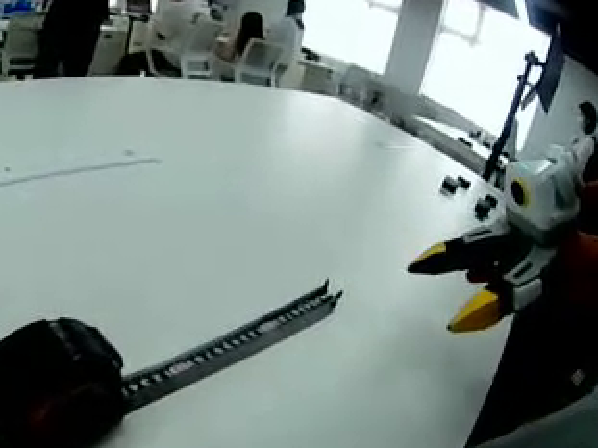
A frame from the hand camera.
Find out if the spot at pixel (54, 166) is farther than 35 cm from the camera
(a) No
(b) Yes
b
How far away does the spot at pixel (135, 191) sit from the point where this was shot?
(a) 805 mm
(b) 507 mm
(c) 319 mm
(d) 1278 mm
b
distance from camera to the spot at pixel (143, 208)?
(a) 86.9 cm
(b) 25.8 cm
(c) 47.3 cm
c
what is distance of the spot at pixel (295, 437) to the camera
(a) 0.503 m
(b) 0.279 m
b
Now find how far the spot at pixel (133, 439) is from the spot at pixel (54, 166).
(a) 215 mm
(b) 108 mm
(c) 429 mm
c
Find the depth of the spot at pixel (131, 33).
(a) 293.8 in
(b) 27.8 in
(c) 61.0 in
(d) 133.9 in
d
